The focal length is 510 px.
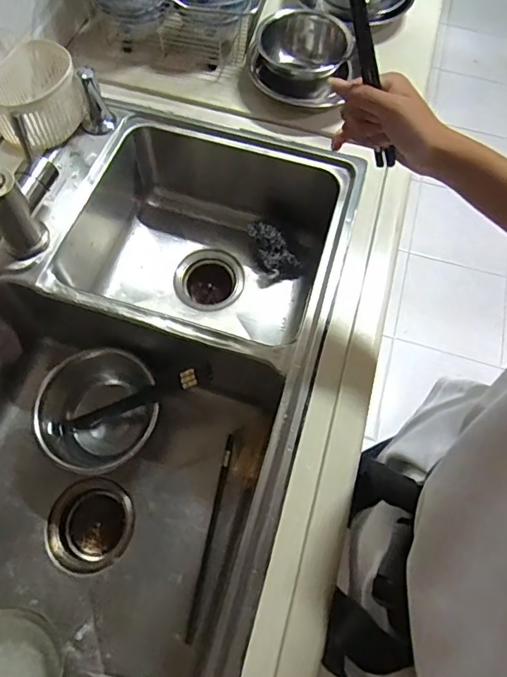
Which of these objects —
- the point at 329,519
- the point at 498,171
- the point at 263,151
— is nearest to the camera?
the point at 498,171

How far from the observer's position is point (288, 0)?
29.67 inches

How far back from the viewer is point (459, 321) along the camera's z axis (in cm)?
155.8

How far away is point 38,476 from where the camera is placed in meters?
0.702

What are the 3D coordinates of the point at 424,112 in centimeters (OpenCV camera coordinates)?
(14.3, -18.9, 40.2)

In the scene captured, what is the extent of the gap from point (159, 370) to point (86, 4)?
21.69 inches

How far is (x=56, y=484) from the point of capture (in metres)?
0.705

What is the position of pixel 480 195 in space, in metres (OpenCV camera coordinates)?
(0.192, -0.123, 0.420)

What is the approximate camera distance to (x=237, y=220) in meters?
0.835

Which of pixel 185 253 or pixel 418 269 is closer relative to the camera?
pixel 185 253

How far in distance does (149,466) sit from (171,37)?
61.4cm

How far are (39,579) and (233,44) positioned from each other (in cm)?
76.0

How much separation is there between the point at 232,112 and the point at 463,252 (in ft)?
3.758

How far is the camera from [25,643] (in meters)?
0.406

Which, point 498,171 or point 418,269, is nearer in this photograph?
point 498,171

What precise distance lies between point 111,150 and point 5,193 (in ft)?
0.716

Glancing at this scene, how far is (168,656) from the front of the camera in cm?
64.2

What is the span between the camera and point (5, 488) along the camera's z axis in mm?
694

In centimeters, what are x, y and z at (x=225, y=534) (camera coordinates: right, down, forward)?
(-3.5, 23.9, 67.5)

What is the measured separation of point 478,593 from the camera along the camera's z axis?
27.0 centimetres

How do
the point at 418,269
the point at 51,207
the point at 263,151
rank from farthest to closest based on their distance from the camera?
1. the point at 418,269
2. the point at 263,151
3. the point at 51,207

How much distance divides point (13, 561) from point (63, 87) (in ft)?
2.034

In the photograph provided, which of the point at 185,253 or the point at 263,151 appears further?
the point at 185,253
